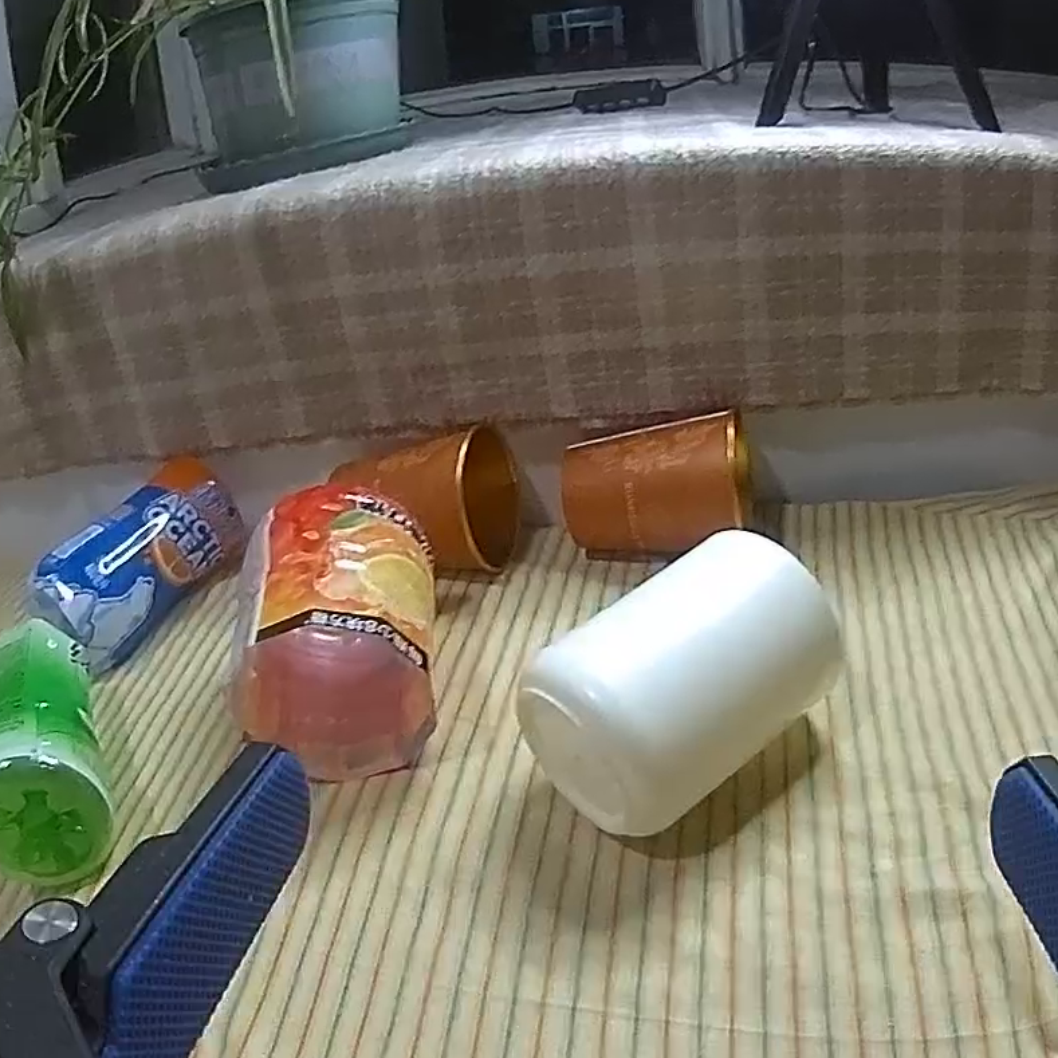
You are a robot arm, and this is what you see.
Operator: Camera distance of the striped bed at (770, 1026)?
(A) 20.2 cm (B) 40.9 cm
Robot: A
Operator: Camera distance of the white cup?
(A) 38.9 cm (B) 9.7 cm (C) 24.5 cm (D) 15.4 cm
Robot: C
Operator: The white cup less wide than 11 cm?
(A) Yes (B) No
Robot: A
Operator: What is the true length of the white cup, not its size in pixels?
(A) 7.5 cm (B) 11.2 cm (C) 3.4 cm (D) 5.0 cm
Robot: B
